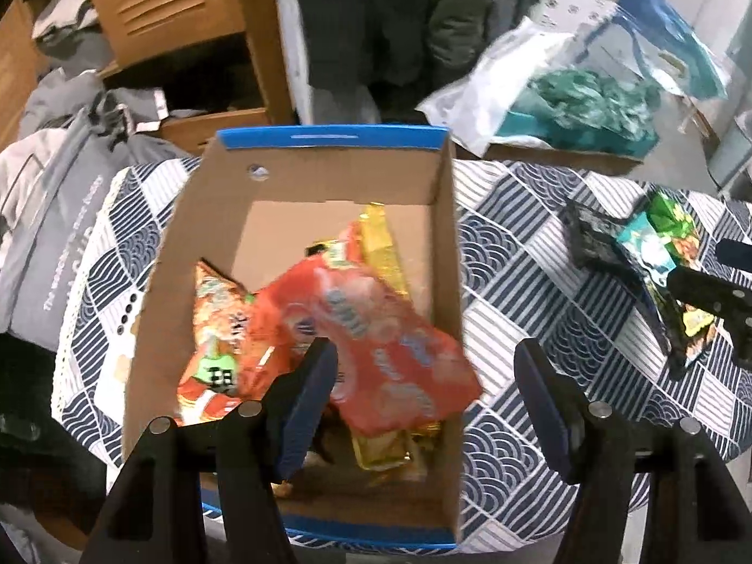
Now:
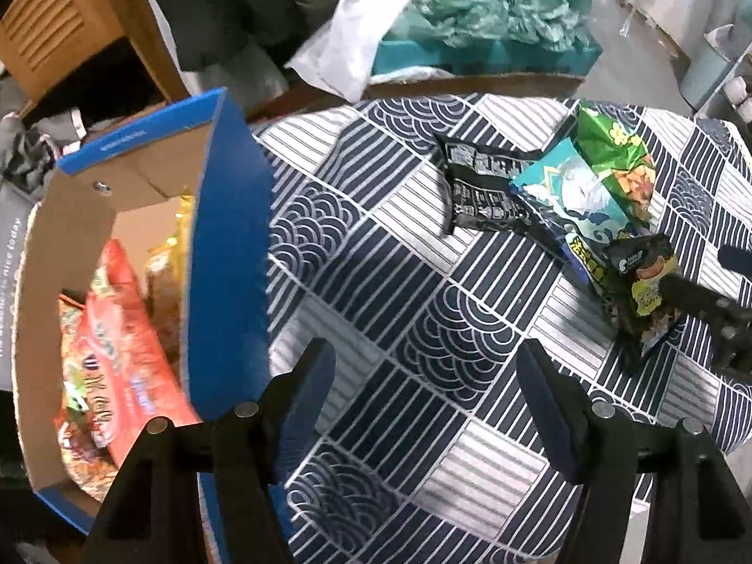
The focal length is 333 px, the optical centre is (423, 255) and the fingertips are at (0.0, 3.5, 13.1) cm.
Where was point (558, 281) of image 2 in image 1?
[633, 311]
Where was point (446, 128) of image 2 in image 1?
[566, 193]
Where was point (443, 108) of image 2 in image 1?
[564, 177]
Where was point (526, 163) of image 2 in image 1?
[619, 227]
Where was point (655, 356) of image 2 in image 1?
[692, 369]
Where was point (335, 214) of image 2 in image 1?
[499, 243]
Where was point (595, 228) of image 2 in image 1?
[660, 276]
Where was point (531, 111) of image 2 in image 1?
[619, 188]
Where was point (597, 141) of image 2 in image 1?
[663, 216]
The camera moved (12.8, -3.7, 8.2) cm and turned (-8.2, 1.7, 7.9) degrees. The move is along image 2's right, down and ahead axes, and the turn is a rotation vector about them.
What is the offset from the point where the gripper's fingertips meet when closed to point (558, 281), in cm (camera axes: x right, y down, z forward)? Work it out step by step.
Same point in image 1: (633, 311)
Lens distortion: too large to triangulate
Estimated depth ≈ 25.5 cm
Right of the camera ≈ 11.0 cm
Down from the camera ≈ 2.1 cm
Offset = (right, down, depth) - fingertips = (11.0, 2.1, 25.5) - (0.0, 3.5, 13.1) = (11.0, -1.4, 12.4) cm
Between the fingers? no
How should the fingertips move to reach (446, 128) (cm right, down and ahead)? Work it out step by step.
Same point in image 1: (566, 193)
Lens distortion: too large to triangulate
Estimated depth ≈ 28.2 cm
Right of the camera ≈ 2.1 cm
Down from the camera ≈ -11.4 cm
Offset = (right, down, depth) - fingertips = (2.1, -11.4, 28.2) - (0.0, 3.5, 13.1) = (2.1, -14.9, 15.1) cm
Between the fingers? no
